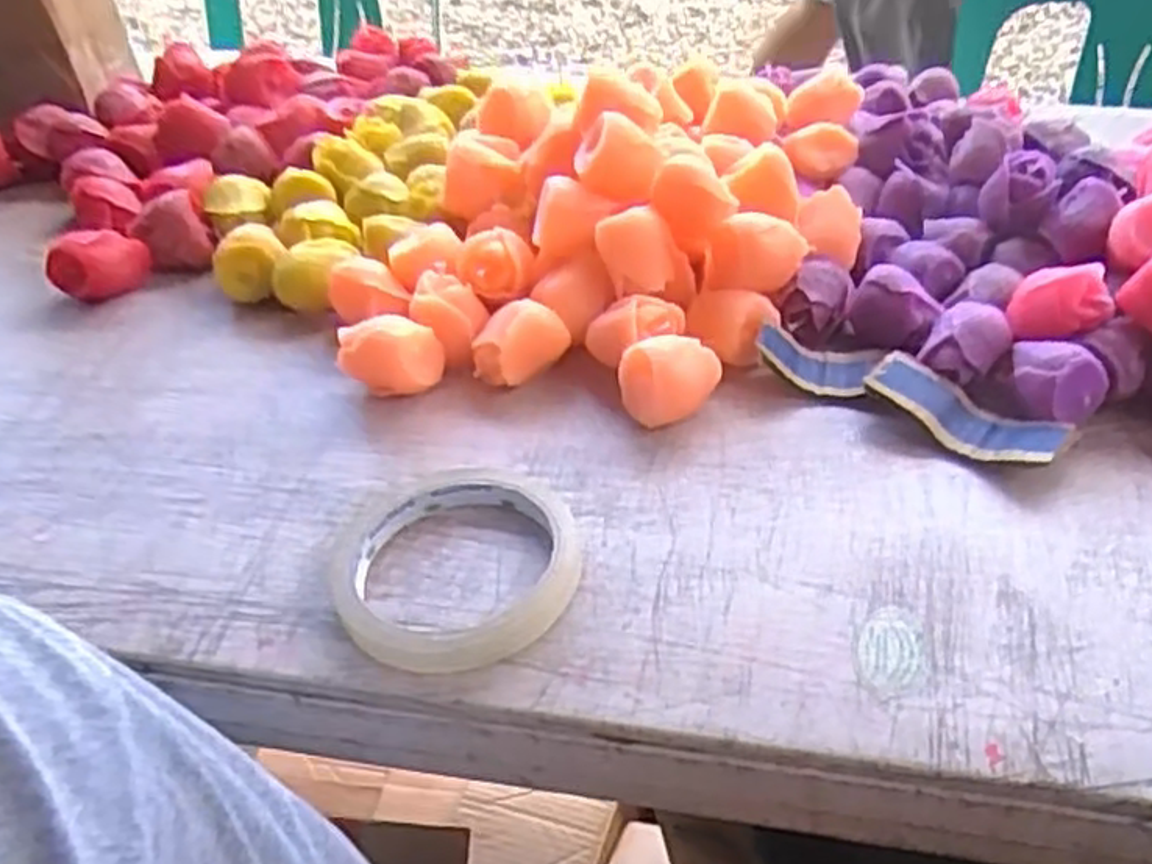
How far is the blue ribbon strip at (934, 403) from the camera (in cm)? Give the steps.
Edges: (758, 333), (1056, 455)
True size ≈ 14.5 cm
Size in the image = sqrt((1056 - 758)^2 + (455 - 333)^2) = 322 px
Focal length ≈ 990 px
Depth = focal length * true size / size in the image = 990 * 14.5 / 322 = 44.6 cm
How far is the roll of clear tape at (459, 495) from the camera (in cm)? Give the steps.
Edges: (326, 569), (583, 568)
True size ≈ 9.9 cm
Size in the image = sqrt((583 - 326)^2 + (569 - 568)^2) = 257 px
Depth = focal length * true size / size in the image = 990 * 9.9 / 257 = 38.1 cm
